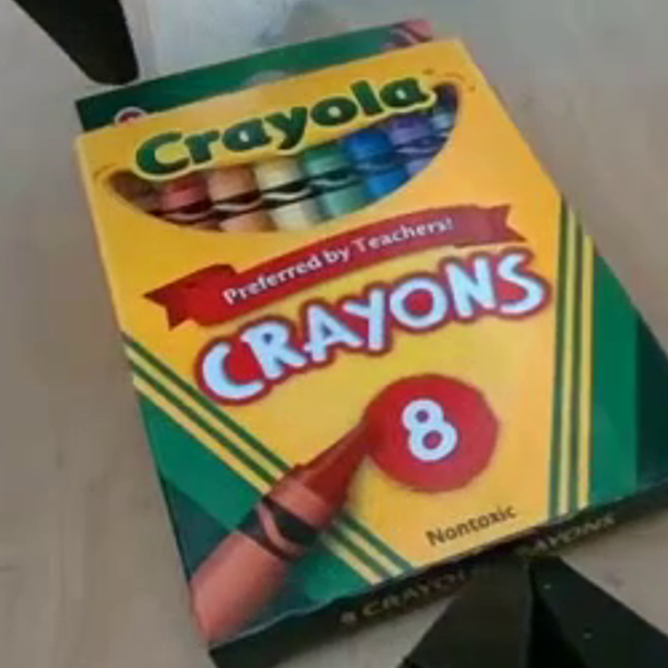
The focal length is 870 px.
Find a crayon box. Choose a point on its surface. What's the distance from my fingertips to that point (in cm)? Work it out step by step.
Where the fingertips would meet: pixel (520, 590), depth ~ 10.9 cm
Crayon box: pixel (418, 402), depth ~ 11.9 cm
Forward = object depth - fingertip depth = 11.9 - 10.9 = 1.0 cm
Right of the fingertips ~ -1.3 cm
Down from the fingertips ~ -2.4 cm
Total distance = sqrt(forward**2 + right**2 + down**2) = sqrt(1.0**2 + (-1.3)**2 + (-2.4)**2) = 2.9 cm
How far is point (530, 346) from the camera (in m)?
0.12
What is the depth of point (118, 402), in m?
0.13
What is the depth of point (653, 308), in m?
0.14
